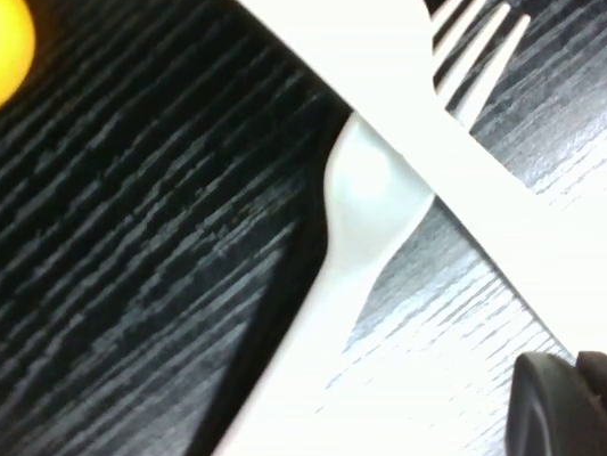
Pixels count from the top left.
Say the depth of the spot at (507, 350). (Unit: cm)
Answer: 17.5 cm
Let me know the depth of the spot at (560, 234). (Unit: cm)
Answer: 16.7 cm
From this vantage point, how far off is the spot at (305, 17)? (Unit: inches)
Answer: 5.5 in
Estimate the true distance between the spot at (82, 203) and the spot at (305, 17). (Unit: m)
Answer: 0.060 m
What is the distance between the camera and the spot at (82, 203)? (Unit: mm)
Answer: 144 mm
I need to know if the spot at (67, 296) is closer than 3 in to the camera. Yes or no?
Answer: no
